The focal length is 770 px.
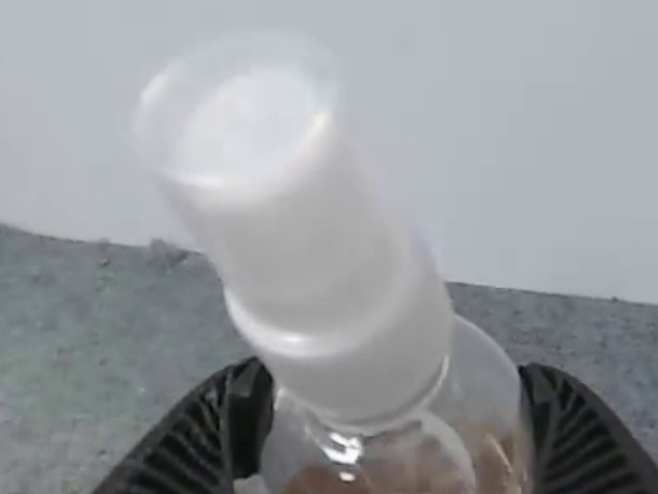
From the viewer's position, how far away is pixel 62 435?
0.458m

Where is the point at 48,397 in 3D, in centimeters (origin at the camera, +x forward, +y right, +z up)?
(49.1, -16.6, -9.0)

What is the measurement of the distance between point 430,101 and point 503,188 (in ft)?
0.229

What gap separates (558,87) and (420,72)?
82mm

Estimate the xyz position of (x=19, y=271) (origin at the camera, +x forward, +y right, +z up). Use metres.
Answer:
(0.640, -0.238, -0.019)

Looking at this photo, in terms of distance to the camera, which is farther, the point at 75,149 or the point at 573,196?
the point at 75,149

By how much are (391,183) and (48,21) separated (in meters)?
0.262

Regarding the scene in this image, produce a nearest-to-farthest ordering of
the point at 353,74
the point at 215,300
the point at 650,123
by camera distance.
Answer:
the point at 650,123 → the point at 353,74 → the point at 215,300

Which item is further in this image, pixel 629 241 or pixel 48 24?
pixel 48 24

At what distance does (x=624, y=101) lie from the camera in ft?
1.313

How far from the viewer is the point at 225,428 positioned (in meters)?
0.105

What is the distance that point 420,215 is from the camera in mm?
503

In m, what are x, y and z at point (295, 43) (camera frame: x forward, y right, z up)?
(0.476, -0.020, 0.125)

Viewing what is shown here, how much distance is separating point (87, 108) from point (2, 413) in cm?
22.1

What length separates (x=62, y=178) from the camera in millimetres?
636

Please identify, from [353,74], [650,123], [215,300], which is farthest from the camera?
[215,300]

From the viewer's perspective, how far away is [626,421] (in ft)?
1.248

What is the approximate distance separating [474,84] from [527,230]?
0.100m

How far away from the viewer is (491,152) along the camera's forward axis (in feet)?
1.488

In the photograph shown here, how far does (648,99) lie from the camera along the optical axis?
0.394 m

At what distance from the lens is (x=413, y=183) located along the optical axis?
0.492 m

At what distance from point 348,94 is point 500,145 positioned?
0.329 feet

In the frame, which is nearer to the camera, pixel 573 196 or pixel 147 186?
pixel 573 196
